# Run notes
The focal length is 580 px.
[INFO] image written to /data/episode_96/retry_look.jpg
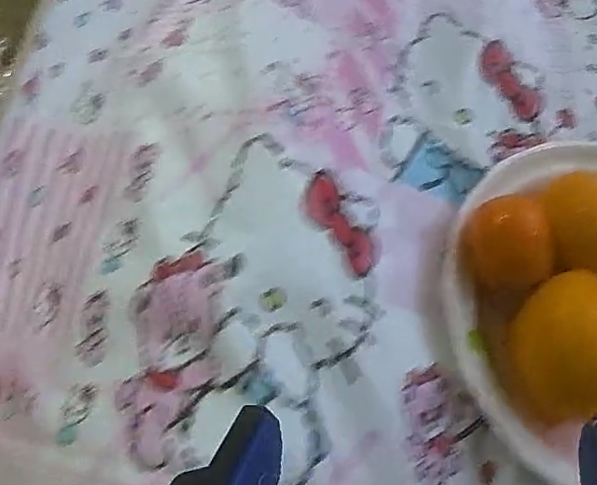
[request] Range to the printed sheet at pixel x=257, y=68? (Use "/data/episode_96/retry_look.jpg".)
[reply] approximately 26 centimeters
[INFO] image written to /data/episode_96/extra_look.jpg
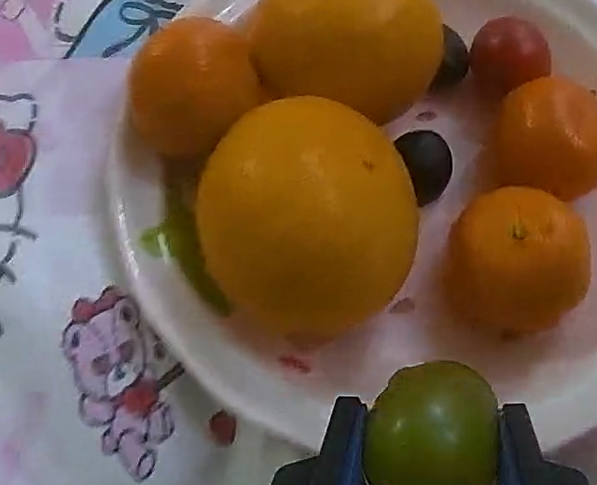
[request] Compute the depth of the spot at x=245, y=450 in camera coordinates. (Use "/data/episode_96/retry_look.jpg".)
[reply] approximately 10 centimeters
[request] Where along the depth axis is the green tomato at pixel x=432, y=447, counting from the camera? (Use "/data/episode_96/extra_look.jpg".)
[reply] approximately 10 centimeters
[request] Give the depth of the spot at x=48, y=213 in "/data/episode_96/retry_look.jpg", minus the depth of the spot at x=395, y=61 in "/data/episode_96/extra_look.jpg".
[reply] 10 centimeters
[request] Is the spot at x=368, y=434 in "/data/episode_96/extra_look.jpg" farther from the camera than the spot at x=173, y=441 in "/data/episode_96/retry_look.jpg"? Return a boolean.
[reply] false
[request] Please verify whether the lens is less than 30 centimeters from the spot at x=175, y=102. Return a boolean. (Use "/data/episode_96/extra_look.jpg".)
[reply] true
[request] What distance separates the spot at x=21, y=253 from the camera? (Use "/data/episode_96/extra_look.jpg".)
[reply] approximately 16 centimeters
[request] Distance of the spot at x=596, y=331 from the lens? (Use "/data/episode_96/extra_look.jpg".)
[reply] approximately 16 centimeters
